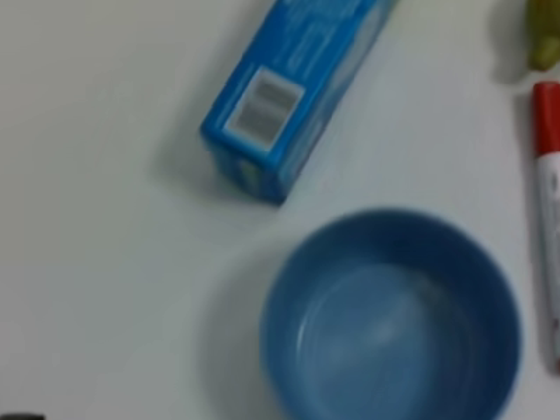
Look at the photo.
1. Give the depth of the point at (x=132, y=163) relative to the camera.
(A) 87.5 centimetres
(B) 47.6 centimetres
(B)
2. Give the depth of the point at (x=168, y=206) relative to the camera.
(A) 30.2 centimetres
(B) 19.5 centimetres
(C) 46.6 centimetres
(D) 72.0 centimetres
(C)
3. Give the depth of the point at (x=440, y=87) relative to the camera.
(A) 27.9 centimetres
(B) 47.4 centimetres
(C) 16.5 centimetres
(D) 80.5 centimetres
(B)
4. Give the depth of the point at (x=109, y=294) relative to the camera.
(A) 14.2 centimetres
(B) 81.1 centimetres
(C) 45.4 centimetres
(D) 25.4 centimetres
(C)
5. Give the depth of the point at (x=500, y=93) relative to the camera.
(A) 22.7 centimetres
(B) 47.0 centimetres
(B)
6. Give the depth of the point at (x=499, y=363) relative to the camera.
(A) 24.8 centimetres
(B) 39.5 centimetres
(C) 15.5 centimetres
(B)
